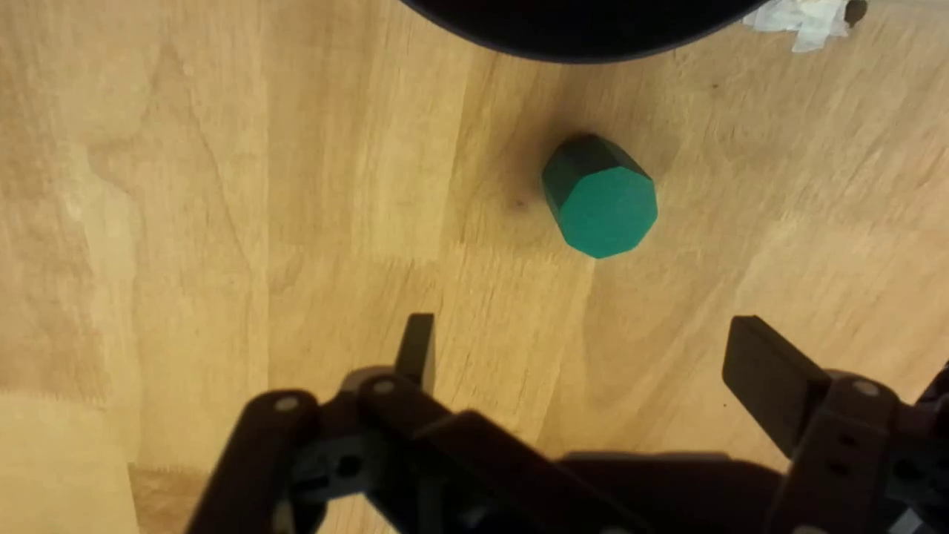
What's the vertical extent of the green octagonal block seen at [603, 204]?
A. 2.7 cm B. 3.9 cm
B.
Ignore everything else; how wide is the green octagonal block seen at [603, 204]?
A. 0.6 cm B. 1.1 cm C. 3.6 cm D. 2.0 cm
C.
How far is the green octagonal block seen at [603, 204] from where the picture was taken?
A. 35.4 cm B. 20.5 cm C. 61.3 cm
B.
